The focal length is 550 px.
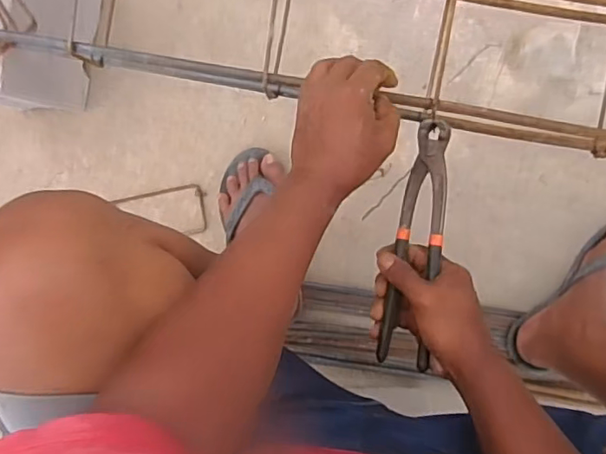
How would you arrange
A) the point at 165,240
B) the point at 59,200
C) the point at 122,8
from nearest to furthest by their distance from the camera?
the point at 59,200 → the point at 165,240 → the point at 122,8

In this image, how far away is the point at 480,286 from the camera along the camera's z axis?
2.642 feet

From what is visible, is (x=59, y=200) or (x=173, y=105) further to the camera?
(x=173, y=105)

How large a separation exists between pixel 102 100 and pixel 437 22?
48.7cm

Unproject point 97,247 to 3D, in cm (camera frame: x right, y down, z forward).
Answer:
(-12.9, 1.3, 34.7)

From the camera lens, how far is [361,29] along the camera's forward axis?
774 millimetres

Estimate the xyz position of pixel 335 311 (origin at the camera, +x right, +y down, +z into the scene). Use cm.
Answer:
(4.8, 12.4, 80.4)

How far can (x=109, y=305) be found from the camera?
0.34 m

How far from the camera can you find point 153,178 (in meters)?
0.82

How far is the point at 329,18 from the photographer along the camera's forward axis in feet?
2.54

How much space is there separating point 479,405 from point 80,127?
66.6 cm

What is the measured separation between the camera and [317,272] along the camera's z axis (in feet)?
2.66

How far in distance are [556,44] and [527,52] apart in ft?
0.12

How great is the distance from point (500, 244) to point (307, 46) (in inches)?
15.83

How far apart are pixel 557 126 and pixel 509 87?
0.29 metres

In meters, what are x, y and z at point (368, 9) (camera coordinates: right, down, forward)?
(0.093, -0.305, 0.770)

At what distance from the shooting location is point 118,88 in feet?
2.61

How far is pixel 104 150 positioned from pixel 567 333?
679mm

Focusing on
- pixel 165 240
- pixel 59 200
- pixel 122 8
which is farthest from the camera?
pixel 122 8

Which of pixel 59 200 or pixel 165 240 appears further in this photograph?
pixel 165 240

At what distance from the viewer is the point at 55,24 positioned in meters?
0.64

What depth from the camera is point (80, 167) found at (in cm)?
82.0
